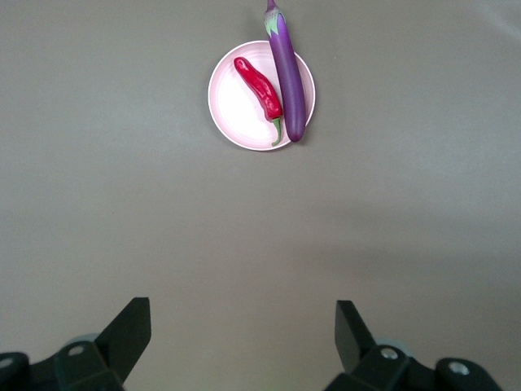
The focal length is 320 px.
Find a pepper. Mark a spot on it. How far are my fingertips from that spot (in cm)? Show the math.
Where the fingertips would meet: pixel (243, 318), depth ≈ 16.4 cm
Pepper: pixel (259, 85), depth ≈ 56.5 cm
Ahead = object depth - fingertip depth = 56.5 - 16.4 = 40.1 cm
Right of the fingertips ≈ 0.4 cm
Down from the fingertips ≈ -26.6 cm
Total distance = sqrt(ahead^2 + right^2 + down^2) = sqrt(40.1^2 + 0.4^2 + (-26.6)^2) = 48.1 cm
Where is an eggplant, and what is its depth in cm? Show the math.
Position in the image: (290, 81)
Opposite edges: (277, 72), (298, 67)
Size in pixels = sqrt((298 - 277)^2 + (72 - 67)^2) = 22 px
Physical size ≈ 3.8 cm
Depth = focal length * physical size / size in pixels = 320 * 3.8 / 22 = 55.3 cm
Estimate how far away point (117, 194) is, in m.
0.631
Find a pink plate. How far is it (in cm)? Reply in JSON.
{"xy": [236, 109], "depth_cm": 60.2}
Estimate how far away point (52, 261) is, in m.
0.650
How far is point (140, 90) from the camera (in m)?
0.609
